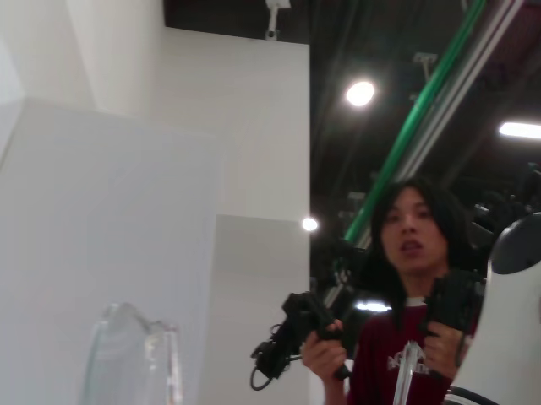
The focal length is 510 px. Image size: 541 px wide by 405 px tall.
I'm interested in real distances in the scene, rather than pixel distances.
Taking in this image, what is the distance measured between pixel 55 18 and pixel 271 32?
1757mm

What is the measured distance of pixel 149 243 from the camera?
2.988 feet

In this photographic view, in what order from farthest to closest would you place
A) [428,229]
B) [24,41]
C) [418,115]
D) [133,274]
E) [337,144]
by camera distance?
[337,144]
[418,115]
[428,229]
[24,41]
[133,274]

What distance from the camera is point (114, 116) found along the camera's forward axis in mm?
1043

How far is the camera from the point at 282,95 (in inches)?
100.07

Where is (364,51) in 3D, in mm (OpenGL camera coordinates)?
(771, 1197, -4001)

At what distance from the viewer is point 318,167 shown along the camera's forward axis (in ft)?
17.016

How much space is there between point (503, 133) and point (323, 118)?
1529mm

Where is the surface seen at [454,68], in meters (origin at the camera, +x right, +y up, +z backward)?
(1.235, 0.895, -3.388)

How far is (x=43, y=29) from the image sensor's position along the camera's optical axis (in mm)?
1117

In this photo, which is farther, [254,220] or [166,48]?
[166,48]

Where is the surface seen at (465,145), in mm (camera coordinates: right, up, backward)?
(1796, 539, -4650)

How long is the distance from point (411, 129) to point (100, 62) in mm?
2737

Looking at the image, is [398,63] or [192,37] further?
[398,63]

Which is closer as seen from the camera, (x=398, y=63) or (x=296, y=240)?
(x=296, y=240)

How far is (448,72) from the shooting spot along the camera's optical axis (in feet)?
11.251

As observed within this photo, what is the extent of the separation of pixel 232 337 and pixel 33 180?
113.2 centimetres

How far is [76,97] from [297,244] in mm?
1051

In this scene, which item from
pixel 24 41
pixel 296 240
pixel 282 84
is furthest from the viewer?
pixel 282 84

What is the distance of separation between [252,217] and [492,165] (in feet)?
11.482

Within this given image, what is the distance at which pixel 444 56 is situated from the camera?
3395 millimetres

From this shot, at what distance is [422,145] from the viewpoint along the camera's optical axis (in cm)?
381.3

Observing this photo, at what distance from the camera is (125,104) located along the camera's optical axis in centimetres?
197.0
